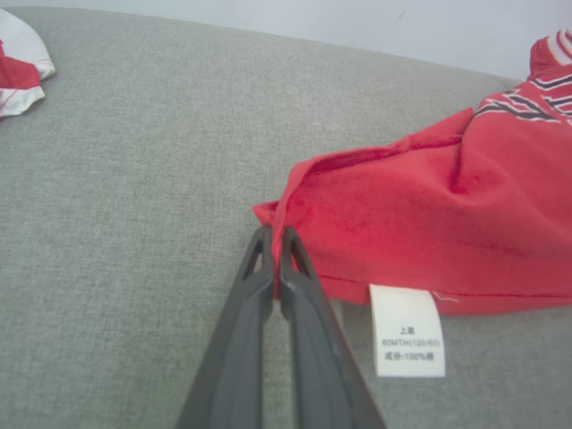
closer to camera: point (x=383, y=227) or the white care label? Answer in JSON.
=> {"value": "white care label"}
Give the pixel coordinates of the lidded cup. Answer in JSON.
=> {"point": null}
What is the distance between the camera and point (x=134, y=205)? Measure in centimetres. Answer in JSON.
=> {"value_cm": 14.1}
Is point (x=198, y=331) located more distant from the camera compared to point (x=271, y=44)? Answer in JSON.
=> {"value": false}
